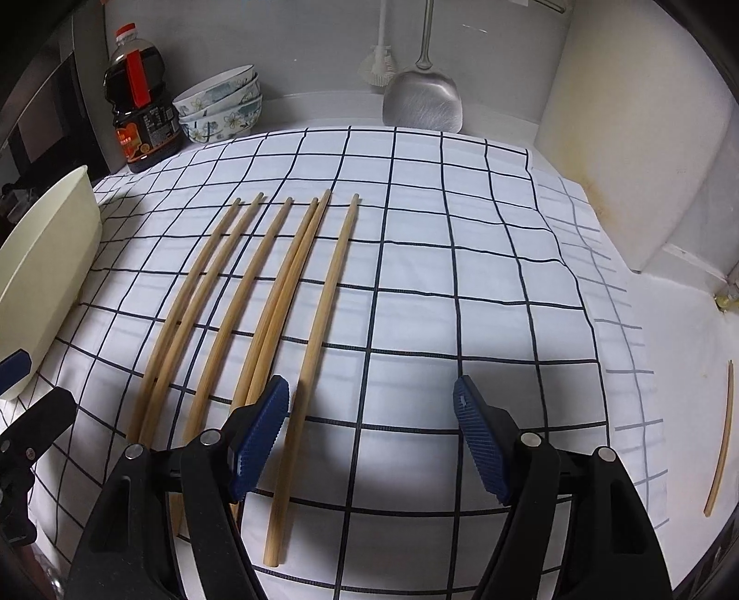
Query: Quick one: how much further out is point (595, 281) than point (571, 447) in mm? Roughly is fine.
Result: Just about 66 mm.
Query: Need the farther of point (324, 506) and point (403, 183) from the camera.
Result: That's point (403, 183).
Query: So how far away from us is point (280, 501) in this picture in mm? Roughly is fine.
Result: Its depth is about 97 mm.
Query: How far is it from point (595, 281) over to point (362, 355) in mm? Roughly is fine.
Result: 193 mm
